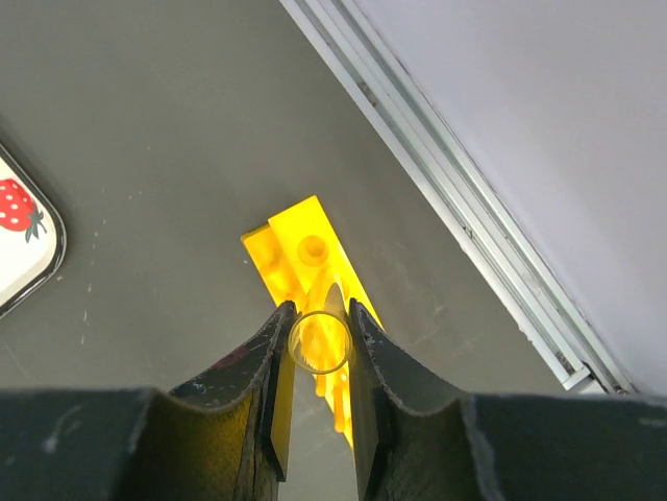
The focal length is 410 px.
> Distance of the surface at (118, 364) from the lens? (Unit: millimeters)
382
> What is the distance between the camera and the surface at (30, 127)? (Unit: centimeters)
37.0
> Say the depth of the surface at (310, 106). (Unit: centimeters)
37.8
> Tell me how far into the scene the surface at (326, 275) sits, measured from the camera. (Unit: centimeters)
28.7
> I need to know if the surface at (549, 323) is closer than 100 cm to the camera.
Yes
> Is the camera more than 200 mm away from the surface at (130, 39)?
Yes
